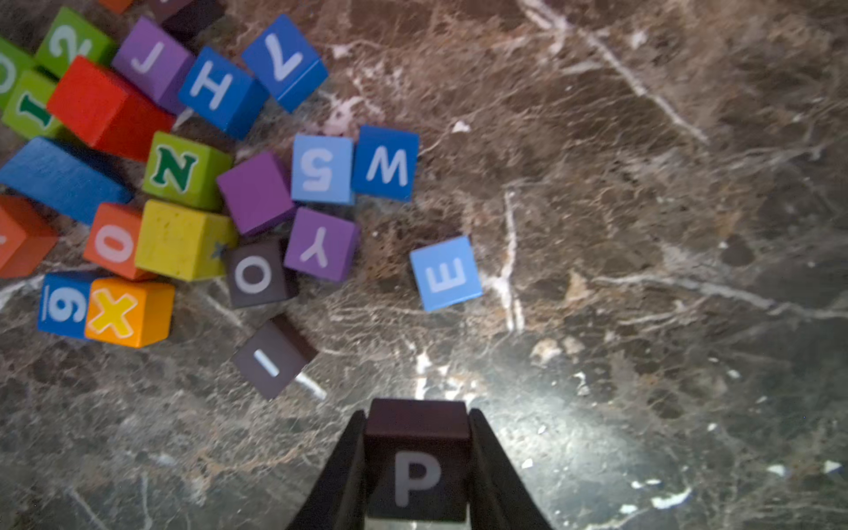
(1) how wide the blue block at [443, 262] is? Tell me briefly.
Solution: 0.03 m, roughly.
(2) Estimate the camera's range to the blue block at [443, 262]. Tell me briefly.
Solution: Estimated at 0.15 m.
